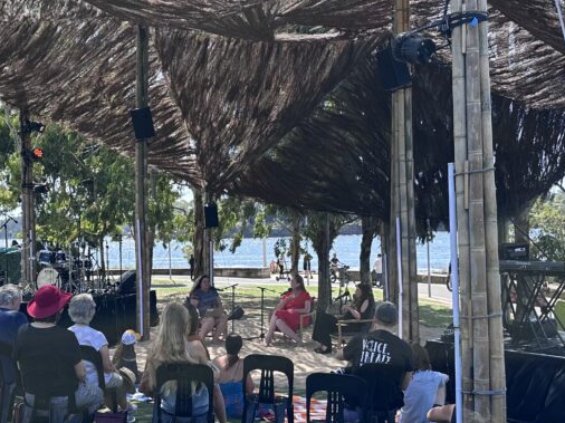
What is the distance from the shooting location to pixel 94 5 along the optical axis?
28.8 ft

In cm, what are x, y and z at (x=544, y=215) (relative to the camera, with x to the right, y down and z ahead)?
(1144, 22, 3666)

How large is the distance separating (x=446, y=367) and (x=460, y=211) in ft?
13.6

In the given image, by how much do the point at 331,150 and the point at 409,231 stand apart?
21.0ft

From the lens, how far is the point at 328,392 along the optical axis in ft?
17.7

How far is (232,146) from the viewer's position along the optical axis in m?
13.7

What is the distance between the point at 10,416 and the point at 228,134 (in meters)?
7.51

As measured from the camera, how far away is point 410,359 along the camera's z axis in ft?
18.7

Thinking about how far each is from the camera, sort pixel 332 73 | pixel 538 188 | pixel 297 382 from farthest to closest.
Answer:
pixel 538 188 > pixel 332 73 > pixel 297 382

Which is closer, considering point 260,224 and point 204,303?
point 204,303

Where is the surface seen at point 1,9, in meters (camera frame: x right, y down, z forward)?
(-3.31, -2.38, 9.27)

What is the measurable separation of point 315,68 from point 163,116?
3.30m

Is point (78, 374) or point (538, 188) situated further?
point (538, 188)

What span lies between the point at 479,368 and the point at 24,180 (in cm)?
1051

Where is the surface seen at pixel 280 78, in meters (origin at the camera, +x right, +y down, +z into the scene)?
(-0.04, -1.95, 11.92)

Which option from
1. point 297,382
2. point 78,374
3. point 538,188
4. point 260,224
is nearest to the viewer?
point 78,374

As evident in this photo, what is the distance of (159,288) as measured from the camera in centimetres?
2918

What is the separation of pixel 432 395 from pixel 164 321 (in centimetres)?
200

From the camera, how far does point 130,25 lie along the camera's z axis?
36.4 ft

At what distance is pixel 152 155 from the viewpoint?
15459mm

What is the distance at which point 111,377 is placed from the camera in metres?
6.13

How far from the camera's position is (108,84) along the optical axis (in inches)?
490
